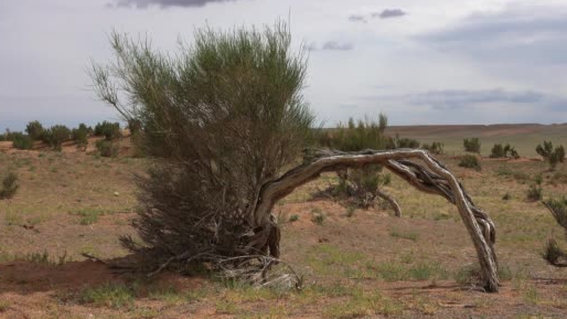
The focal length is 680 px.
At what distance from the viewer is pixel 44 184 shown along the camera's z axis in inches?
1095

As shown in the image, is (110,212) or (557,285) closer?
(557,285)

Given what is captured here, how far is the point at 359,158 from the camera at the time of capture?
1063 centimetres

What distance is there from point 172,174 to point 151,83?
1569 mm

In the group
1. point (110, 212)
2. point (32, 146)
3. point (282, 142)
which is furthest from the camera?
point (32, 146)

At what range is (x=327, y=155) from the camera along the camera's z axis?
10.8 meters

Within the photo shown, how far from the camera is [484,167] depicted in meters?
45.4

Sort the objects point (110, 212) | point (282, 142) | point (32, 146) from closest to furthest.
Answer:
point (282, 142)
point (110, 212)
point (32, 146)

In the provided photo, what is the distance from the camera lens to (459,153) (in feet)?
171

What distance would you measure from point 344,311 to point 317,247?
327 inches

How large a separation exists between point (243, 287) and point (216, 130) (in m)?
2.54

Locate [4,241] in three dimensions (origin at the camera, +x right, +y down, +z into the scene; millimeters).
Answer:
(-6045, 1774, 14854)

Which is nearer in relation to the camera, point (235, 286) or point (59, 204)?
point (235, 286)

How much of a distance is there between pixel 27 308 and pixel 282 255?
23.1ft

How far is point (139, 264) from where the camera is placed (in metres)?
10.7

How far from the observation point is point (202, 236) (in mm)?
10891

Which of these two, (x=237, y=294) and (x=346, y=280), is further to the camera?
(x=346, y=280)

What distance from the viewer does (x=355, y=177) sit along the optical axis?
76.6 ft

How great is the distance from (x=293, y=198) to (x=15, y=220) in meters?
10.6

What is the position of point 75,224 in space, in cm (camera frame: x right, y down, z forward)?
(-544, 170, 1785)

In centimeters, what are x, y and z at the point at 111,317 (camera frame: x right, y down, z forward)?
(-209, 192, 829)

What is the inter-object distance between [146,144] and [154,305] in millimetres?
3224

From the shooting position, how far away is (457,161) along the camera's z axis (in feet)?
152
